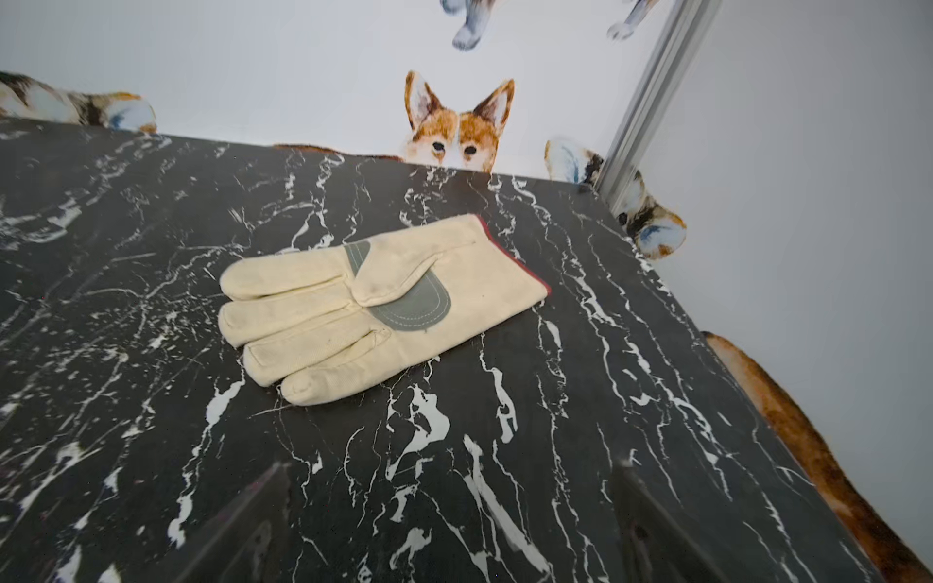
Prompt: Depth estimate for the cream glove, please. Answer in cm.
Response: About 25.2 centimeters.

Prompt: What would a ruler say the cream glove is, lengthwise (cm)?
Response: Approximately 25.2 centimeters.

